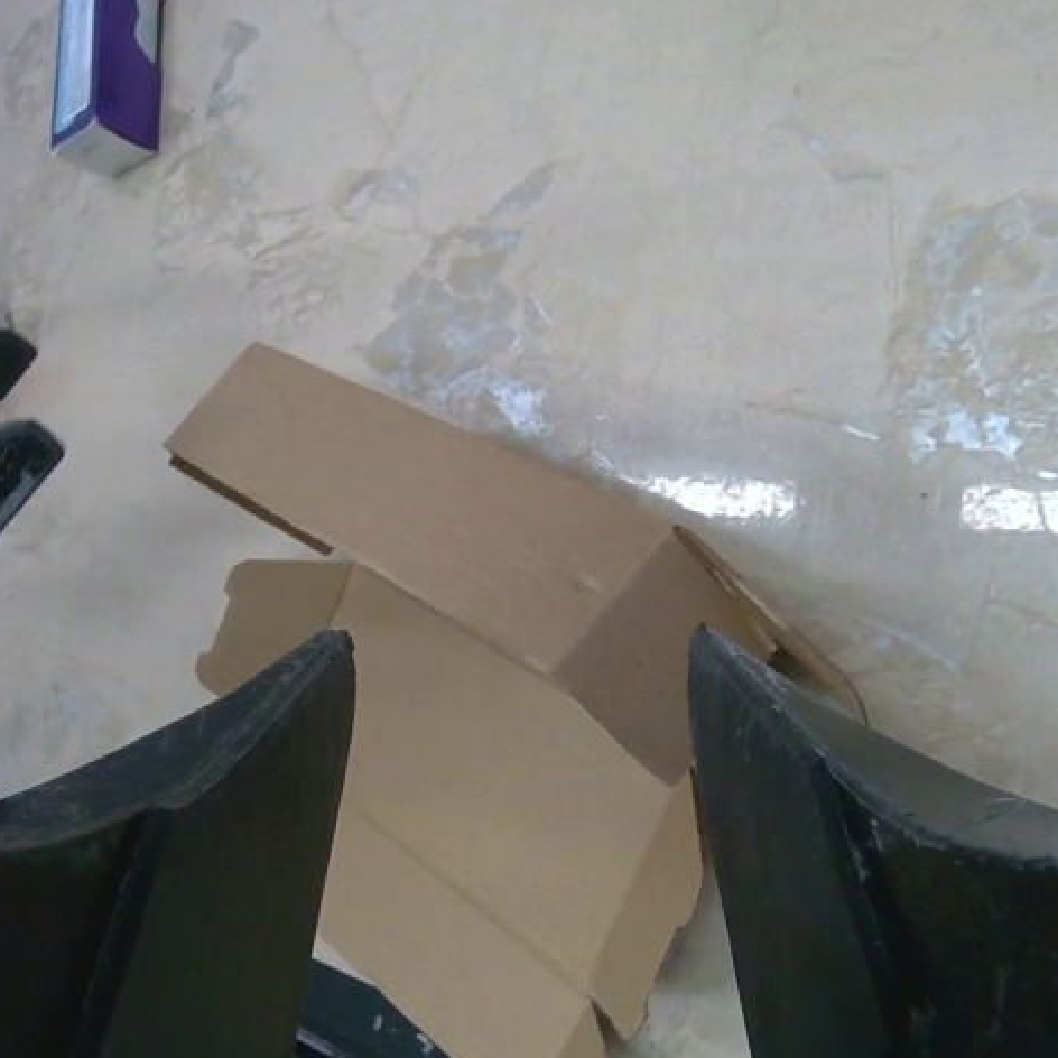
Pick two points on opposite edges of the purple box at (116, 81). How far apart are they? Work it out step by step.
Physical size: about 5.8 cm
Opposite edges: (56, 80), (159, 83)
Size in pixels = sqrt((159 - 56)^2 + (83 - 80)^2) = 103 px
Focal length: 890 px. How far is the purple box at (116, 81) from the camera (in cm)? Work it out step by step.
Distance from the camera = focal length * physical size / size in pixels = 890 * 5.8 / 103 = 50.1 cm
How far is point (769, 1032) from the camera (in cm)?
9.8
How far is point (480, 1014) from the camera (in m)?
0.33
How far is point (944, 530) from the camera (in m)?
0.26
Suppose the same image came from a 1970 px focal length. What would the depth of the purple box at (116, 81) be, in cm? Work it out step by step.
Distance from the camera = focal length * physical size / size in pixels = 1970 * 5.8 / 103 = 110.9 cm
